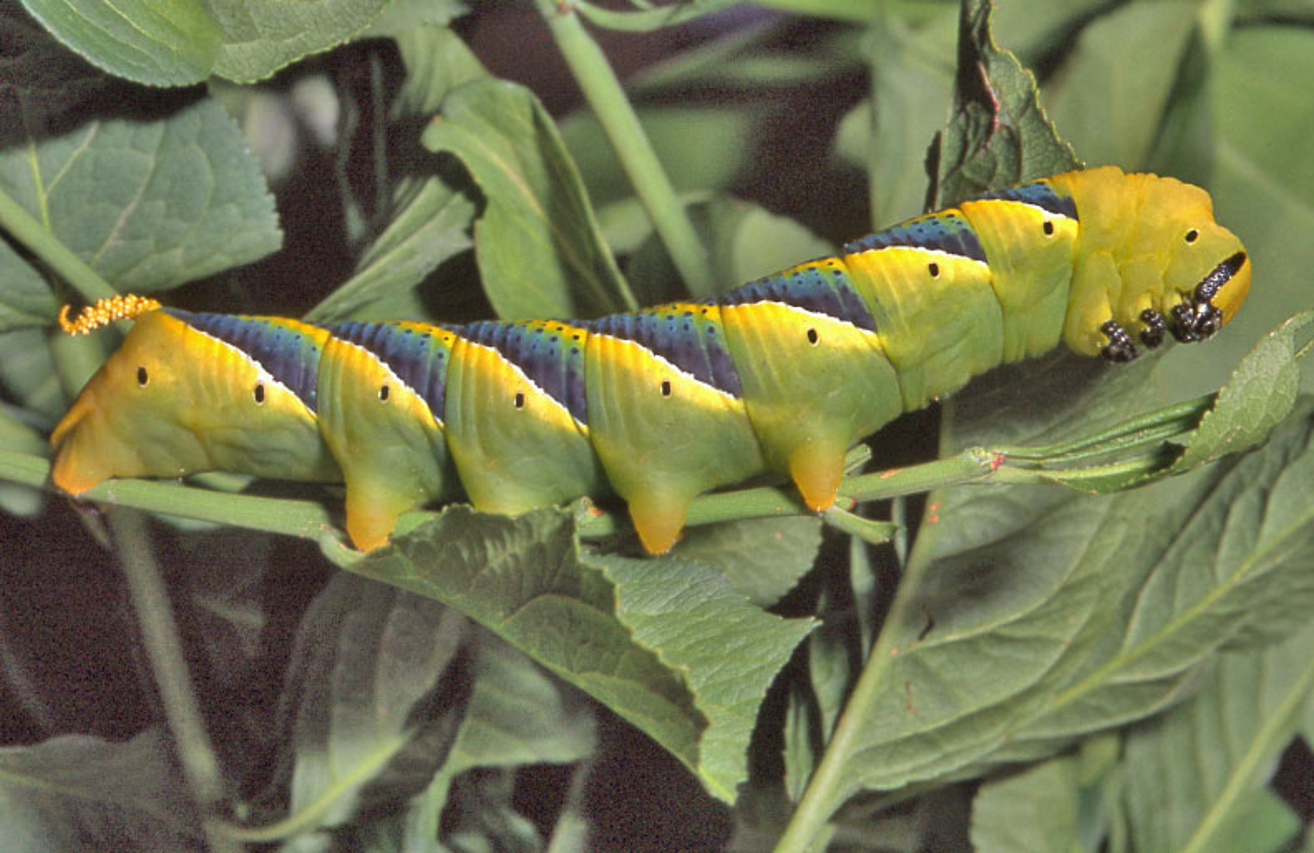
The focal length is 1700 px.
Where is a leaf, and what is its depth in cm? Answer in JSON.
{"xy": [609, 626], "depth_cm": 15.2}
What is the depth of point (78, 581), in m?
0.178
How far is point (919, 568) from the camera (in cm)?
19.7
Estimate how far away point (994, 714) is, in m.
0.199
